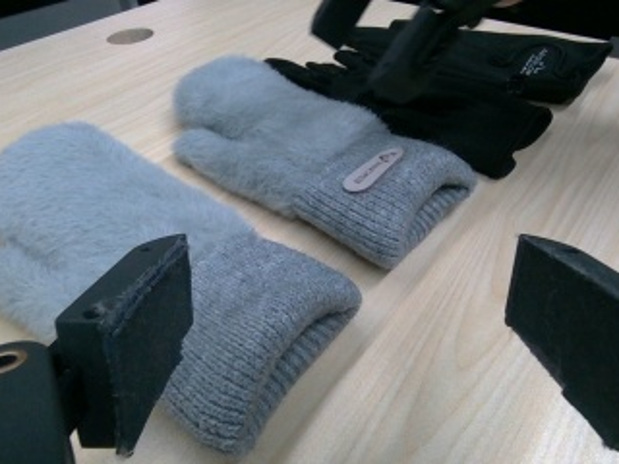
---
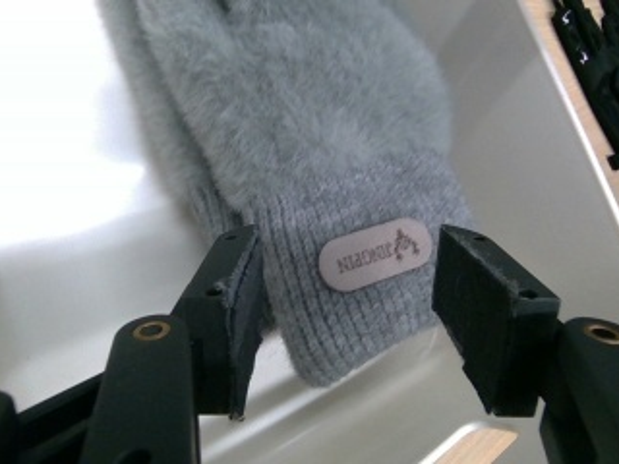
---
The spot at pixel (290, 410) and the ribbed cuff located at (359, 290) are 0.070m apart.
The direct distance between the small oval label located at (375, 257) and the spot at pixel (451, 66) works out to 0.100m.
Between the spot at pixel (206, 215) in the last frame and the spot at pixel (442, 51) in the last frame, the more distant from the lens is the spot at pixel (442, 51) in the last frame.
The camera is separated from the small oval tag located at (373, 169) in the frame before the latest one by 0.204m.
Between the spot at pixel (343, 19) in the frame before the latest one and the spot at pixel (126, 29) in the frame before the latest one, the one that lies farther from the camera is the spot at pixel (126, 29) in the frame before the latest one.
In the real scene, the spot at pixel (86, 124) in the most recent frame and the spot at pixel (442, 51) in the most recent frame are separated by 0.154m, point to point.
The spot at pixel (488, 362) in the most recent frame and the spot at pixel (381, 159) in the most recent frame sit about 0.087m from each other.
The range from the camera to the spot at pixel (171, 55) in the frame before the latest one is 0.415m.
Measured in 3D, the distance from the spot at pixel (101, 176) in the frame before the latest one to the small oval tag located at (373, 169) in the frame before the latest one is 0.145m.
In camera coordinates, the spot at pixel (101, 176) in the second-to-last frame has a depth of 0.226m.
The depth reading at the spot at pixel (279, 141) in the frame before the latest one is 0.236m.
